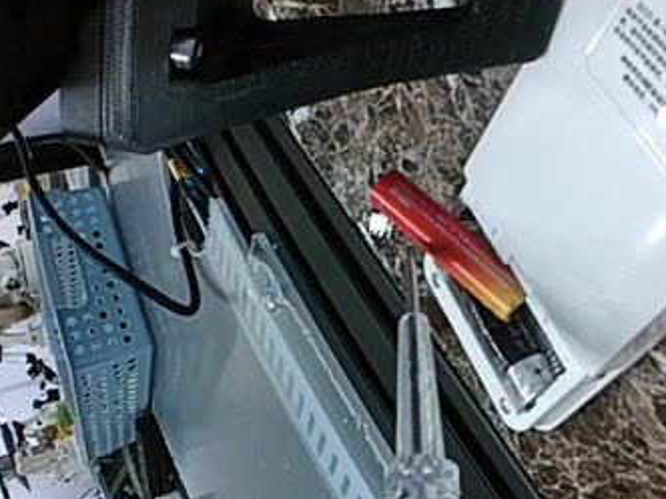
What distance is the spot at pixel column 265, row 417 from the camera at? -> 0.354 meters.
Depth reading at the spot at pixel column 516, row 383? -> 0.145 meters.
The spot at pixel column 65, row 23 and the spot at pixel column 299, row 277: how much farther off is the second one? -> 0.174 meters.
